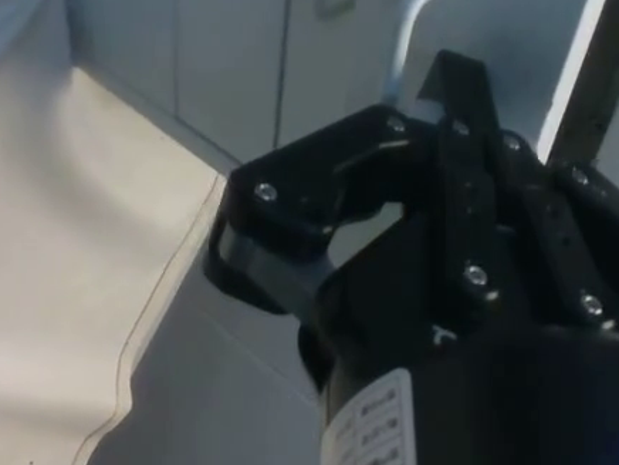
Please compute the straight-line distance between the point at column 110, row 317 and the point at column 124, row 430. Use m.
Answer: About 0.940 meters
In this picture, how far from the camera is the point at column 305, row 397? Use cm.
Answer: About 138.0 centimeters
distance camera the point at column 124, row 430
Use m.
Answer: About 1.585 meters
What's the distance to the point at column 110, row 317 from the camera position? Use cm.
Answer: About 70.7 centimeters
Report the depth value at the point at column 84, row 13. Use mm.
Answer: About 500 millimeters
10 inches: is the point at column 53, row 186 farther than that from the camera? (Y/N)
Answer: Y
